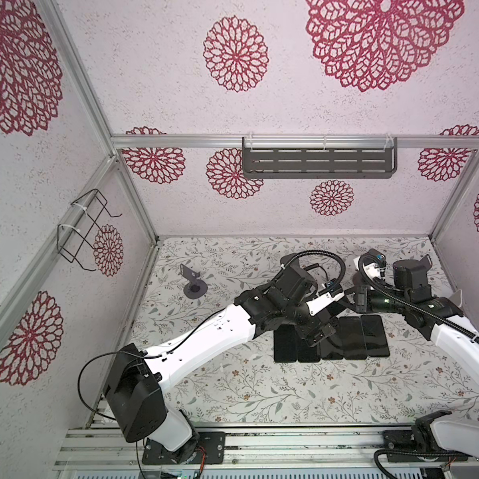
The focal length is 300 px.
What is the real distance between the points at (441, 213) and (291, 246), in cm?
61.2
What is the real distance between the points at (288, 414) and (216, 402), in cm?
20.2
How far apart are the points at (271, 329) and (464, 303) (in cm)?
86.4
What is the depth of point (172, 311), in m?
1.01
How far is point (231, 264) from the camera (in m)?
1.15
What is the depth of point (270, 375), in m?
0.88
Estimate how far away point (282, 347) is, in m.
0.93
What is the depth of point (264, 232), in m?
1.26
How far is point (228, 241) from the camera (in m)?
1.23
